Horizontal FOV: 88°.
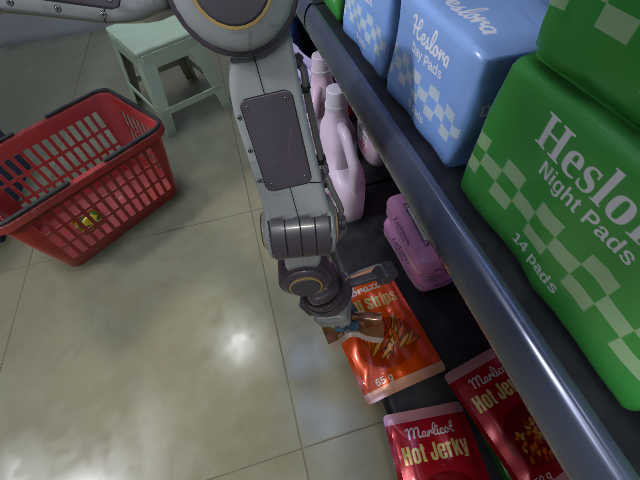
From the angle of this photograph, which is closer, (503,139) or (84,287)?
(503,139)

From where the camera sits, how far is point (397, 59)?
0.316 metres

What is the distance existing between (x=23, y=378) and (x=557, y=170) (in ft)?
3.245

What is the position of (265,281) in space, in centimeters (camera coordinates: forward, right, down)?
(81.9, -13.4, 10.2)

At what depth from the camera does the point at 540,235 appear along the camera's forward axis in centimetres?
19.5

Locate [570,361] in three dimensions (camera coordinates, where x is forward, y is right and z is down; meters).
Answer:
(0.192, 0.144, 0.070)

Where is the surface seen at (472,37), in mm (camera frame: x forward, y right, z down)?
(218, 100, -132)

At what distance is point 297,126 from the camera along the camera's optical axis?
0.271 m

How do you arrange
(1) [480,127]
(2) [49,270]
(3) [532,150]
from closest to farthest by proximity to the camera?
(3) [532,150] → (1) [480,127] → (2) [49,270]

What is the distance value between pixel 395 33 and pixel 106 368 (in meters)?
0.816

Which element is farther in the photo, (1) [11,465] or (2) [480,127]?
(1) [11,465]

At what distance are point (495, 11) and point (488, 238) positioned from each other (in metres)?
0.158

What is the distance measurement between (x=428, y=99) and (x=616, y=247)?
0.179m

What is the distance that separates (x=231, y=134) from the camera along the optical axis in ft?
3.801

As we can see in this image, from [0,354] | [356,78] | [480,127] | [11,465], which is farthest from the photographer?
[0,354]

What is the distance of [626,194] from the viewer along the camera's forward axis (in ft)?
0.471

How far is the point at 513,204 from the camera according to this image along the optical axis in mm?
213

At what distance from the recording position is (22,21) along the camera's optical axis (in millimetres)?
1594

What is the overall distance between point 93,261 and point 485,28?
0.986 metres

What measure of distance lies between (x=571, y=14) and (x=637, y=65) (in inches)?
1.61

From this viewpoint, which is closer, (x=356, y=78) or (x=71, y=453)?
(x=356, y=78)

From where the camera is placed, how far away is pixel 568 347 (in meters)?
0.196

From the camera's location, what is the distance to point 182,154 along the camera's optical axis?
1.111 m
